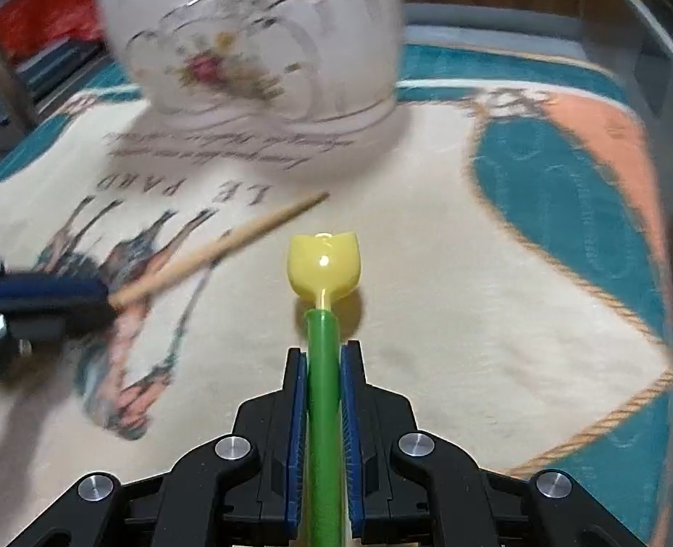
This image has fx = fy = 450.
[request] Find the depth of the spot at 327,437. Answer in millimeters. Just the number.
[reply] 111
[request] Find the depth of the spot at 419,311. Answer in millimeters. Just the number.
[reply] 153
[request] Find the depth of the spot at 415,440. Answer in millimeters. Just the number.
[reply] 82
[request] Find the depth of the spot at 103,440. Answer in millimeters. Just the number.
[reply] 135
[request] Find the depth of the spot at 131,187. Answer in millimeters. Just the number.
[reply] 223
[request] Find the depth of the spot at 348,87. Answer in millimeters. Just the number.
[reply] 197
